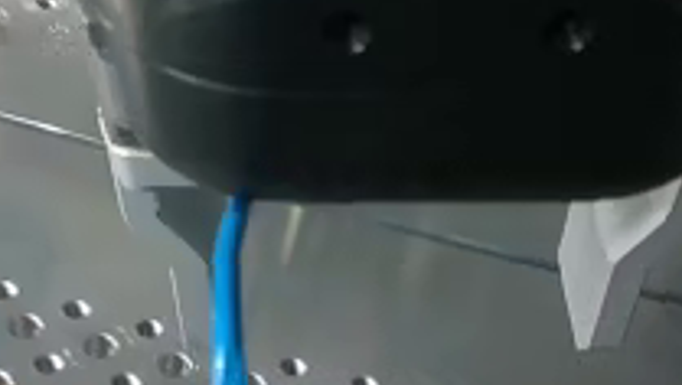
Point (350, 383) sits 10 in from the camera.
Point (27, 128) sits 12 in from the camera.
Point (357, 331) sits 11 in from the camera.
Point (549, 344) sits 12 in from the camera.
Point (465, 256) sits 12 in from the camera.
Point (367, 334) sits 11 in from the camera.
